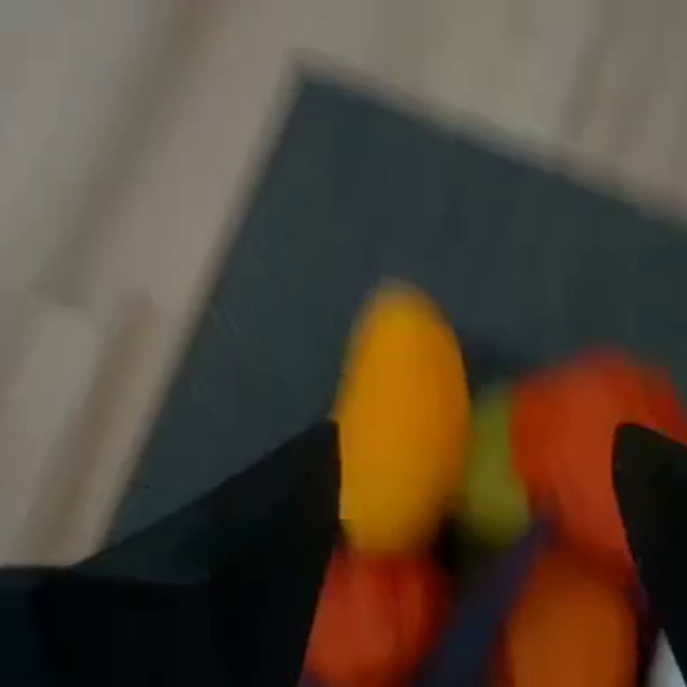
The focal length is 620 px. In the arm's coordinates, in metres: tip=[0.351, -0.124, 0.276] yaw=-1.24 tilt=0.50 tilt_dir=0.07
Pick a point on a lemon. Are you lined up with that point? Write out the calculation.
Lemon: pixel (401, 409)
Going straight down, the gripper lands at: (410, 442)
Gap right in the picture ~ -0.004 m
Gap up in the picture ~ 0.012 m
Picture right, in the arm's axes = (cos(yaw), sin(yaw)) = (cos(-1.24), sin(-1.24)) = (0.325, -0.946)
Picture up, in the arm's axes = (-sin(yaw), cos(yaw)) = (0.946, 0.325)
Move = gap right * picture right + gap up * picture up = -0.004 * (0.325, -0.946) + 0.012 * (0.946, 0.325) = (0.010, 0.008) m
Target = tip + move = (0.351, -0.124) + (0.010, 0.008) = (0.361, -0.116) m
Length of the move = sqrt(0.010**2 + 0.008**2) = 0.013 m
Lined up (within 0.02 m)? 0.013 < 0.02, so yes
